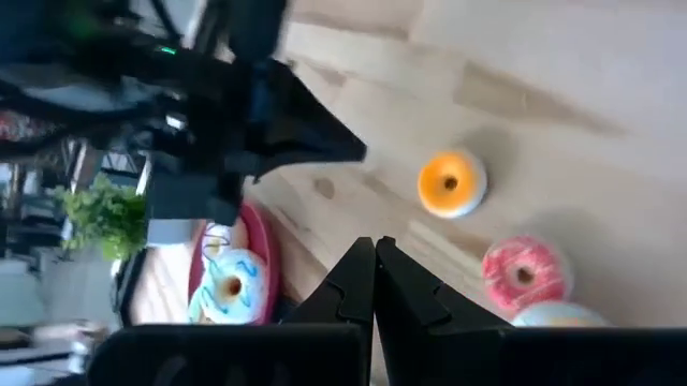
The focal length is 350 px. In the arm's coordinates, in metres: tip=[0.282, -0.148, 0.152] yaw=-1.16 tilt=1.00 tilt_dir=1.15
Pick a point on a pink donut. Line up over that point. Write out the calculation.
Pink donut: at (521, 272)
Spot straight below the gripper: (535, 280)
Gap right in the picture ≈ -0.007 m
Gap up in the picture ≈ 0.004 m
Picture right, in the arm's axes = (cos(yaw), sin(yaw)) = (cos(-1.16), sin(-1.16)) = (0.399, -0.917)
Picture up, in the arm's axes = (-sin(yaw), cos(yaw)) = (0.917, 0.399)
Move = gap right * picture right + gap up * picture up = -0.007 * (0.399, -0.917) + 0.004 * (0.917, 0.399) = (0.001, 0.008) m
Target = tip + move = (0.282, -0.148) + (0.001, 0.008) = (0.283, -0.140) m
Distance to move = sqrt(0.001^2 + 0.008^2) = 0.008 m
Lined up before moving (within 0.02 m)? 0.008 < 0.02, so yes
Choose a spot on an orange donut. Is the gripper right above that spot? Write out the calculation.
Orange donut: at (451, 183)
Spot straight below the gripper: (535, 280)
Gap right in the picture ≈ -0.045 m
Gap up in the picture ≈ 0.071 m
Picture right, in the arm's axes = (cos(yaw), sin(yaw)) = (cos(-1.16), sin(-1.16)) = (0.399, -0.917)
Picture up, in the arm's axes = (-sin(yaw), cos(yaw)) = (0.917, 0.399)
Move = gap right * picture right + gap up * picture up = -0.045 * (0.399, -0.917) + 0.071 * (0.917, 0.399) = (0.047, 0.070) m
Target = tip + move = (0.282, -0.148) + (0.047, 0.070) = (0.329, -0.078) m
Distance to move = sqrt(0.047^2 + 0.070^2) = 0.084 m
Lined up (within 0.02 m)? 0.084 >= 0.02, so no
